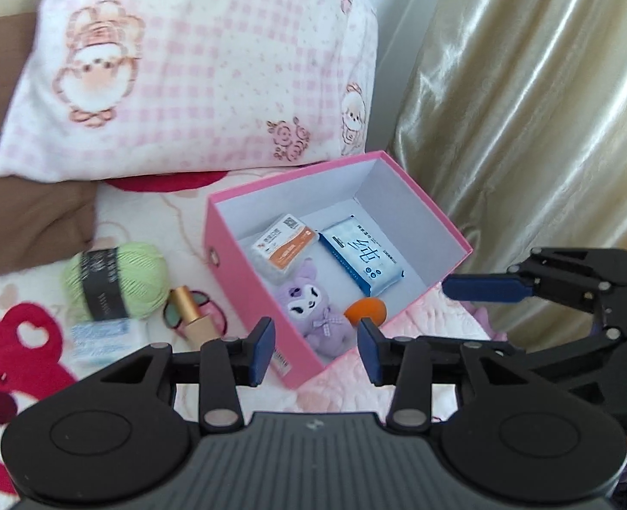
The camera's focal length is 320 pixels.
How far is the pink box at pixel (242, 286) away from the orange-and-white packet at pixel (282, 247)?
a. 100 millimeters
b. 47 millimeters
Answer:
a. 100 millimeters
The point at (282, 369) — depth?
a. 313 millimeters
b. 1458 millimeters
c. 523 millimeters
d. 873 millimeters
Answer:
a. 313 millimeters
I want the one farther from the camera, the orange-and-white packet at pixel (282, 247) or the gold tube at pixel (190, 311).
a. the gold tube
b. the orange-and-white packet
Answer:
b. the orange-and-white packet
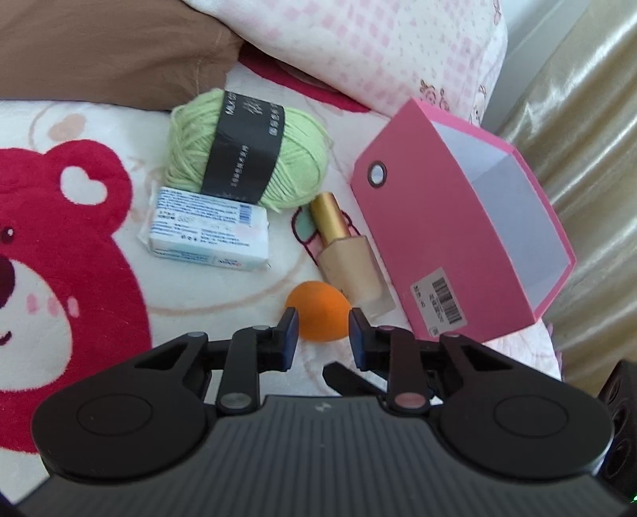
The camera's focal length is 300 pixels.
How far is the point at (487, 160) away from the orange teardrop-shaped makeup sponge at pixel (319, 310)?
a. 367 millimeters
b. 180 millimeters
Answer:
a. 367 millimeters
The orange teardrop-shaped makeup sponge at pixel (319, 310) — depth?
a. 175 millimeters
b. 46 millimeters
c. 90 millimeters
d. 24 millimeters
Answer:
a. 175 millimeters
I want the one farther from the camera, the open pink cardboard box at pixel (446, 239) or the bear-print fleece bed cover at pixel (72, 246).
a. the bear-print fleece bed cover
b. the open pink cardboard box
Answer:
b. the open pink cardboard box
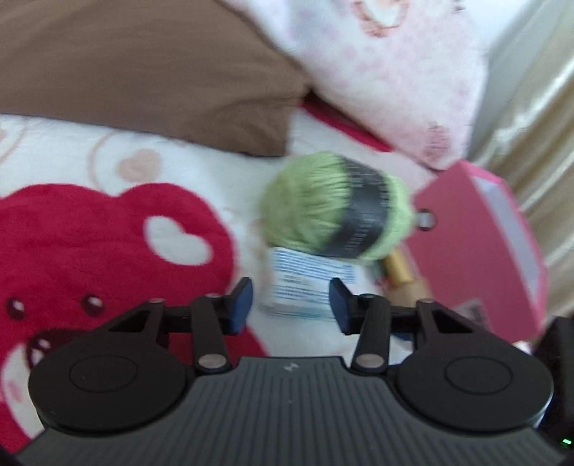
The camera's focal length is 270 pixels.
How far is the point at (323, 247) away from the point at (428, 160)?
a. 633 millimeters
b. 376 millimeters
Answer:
b. 376 millimeters
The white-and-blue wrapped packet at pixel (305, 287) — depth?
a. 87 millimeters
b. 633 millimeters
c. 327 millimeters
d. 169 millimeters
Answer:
d. 169 millimeters
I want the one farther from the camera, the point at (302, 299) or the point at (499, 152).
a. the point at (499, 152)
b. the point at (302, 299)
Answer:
a. the point at (499, 152)
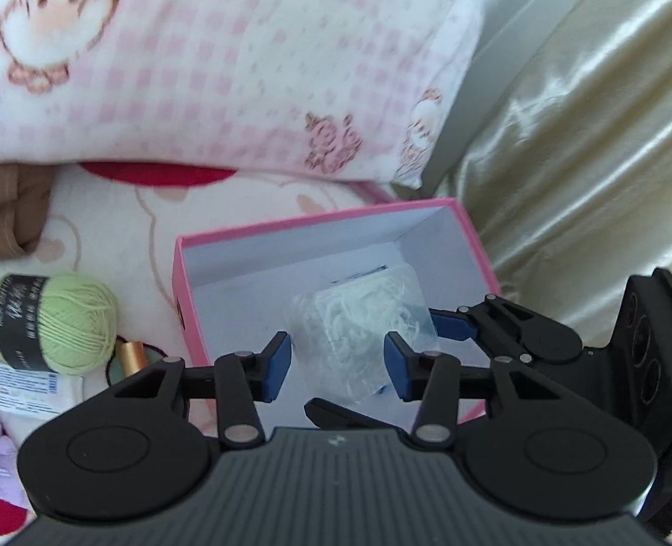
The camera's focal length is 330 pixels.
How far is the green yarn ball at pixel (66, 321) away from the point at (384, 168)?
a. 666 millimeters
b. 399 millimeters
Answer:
b. 399 millimeters
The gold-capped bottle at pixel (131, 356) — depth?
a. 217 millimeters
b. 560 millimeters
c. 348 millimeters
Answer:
a. 217 millimeters
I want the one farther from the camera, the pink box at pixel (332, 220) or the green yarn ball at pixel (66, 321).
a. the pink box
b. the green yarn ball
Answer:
a. the pink box
